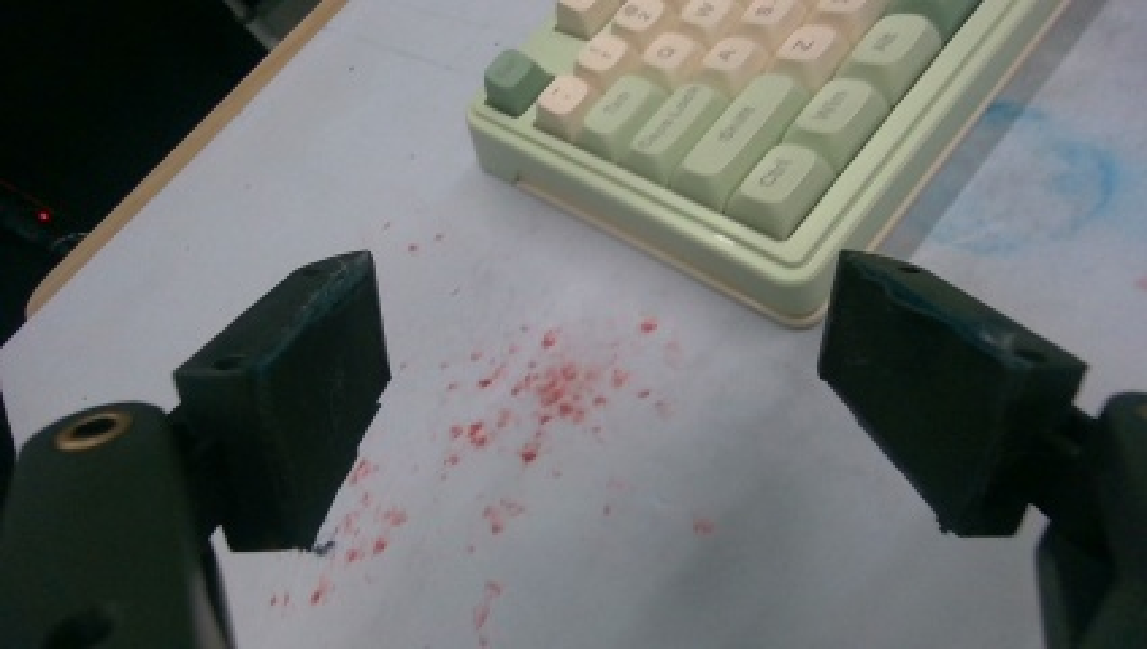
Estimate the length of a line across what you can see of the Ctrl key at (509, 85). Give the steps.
Physical size ≈ 2.1 cm
Opposite edges: (491, 107), (531, 59)
Size in pixels = √((531 − 491)² + (107 − 59)²) = 62 px
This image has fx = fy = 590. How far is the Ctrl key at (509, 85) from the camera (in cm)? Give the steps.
Distance = focal length × physical size / size in pixels = 590 × 2.1 / 62 = 20.0 cm
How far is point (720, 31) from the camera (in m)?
0.18
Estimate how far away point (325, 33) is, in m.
0.38
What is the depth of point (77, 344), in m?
0.31
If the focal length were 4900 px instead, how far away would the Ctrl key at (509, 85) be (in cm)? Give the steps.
Distance = focal length × physical size / size in pixels = 4900 × 2.1 / 62 = 166.0 cm
